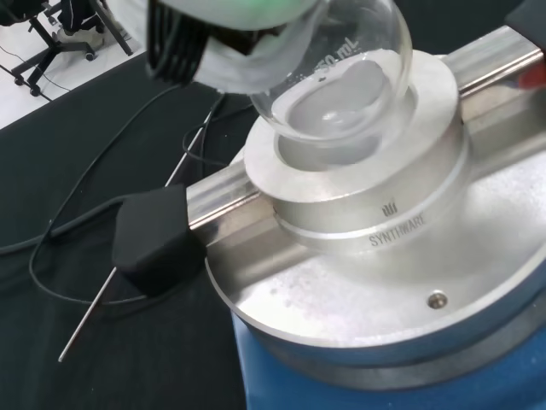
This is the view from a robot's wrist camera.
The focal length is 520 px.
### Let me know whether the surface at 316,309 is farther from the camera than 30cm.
no

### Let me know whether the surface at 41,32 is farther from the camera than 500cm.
no

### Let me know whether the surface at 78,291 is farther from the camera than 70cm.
no

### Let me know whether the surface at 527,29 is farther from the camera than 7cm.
yes

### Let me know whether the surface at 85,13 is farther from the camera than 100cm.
yes

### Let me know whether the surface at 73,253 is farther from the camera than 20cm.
yes

